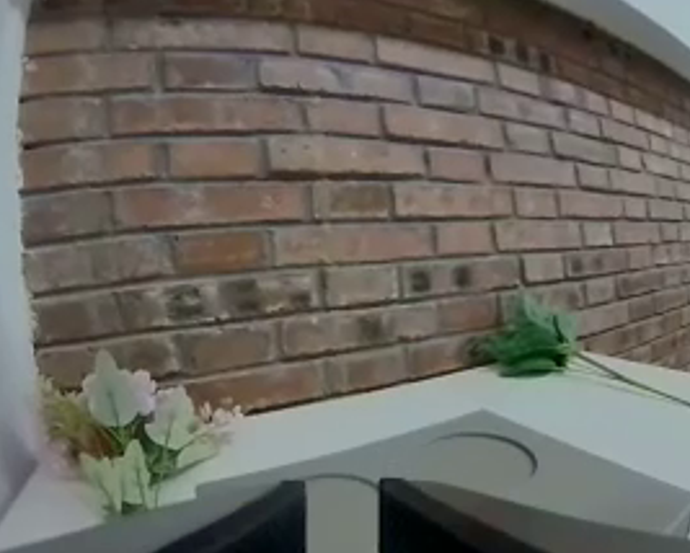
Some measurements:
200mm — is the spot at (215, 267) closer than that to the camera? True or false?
false
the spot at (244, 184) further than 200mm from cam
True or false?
true
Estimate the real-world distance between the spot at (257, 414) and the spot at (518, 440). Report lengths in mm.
326
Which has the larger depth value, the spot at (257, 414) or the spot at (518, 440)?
spot at (257, 414)
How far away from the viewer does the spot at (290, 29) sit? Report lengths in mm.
494
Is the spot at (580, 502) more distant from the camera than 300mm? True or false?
false
